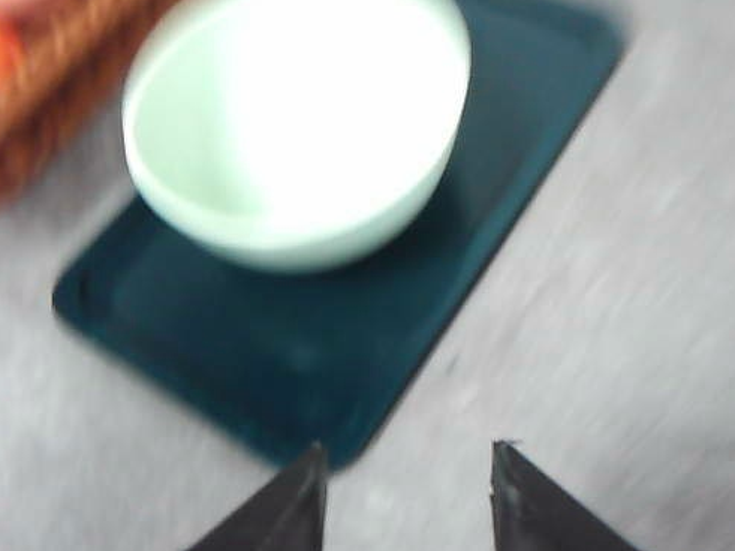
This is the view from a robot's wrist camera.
Q: From this vantage point, how far off is the spot at (434, 202)? In cm, please. No need to be exact.
A: It's roughly 31 cm from the lens.
Q: From this vantage point, how far off is the spot at (674, 509)? In cm, please. No need to be exact.
A: It's roughly 23 cm from the lens.
Q: From this vantage point, how far off is the spot at (383, 337)? In cm, please. No need to be exact.
A: It's roughly 28 cm from the lens.
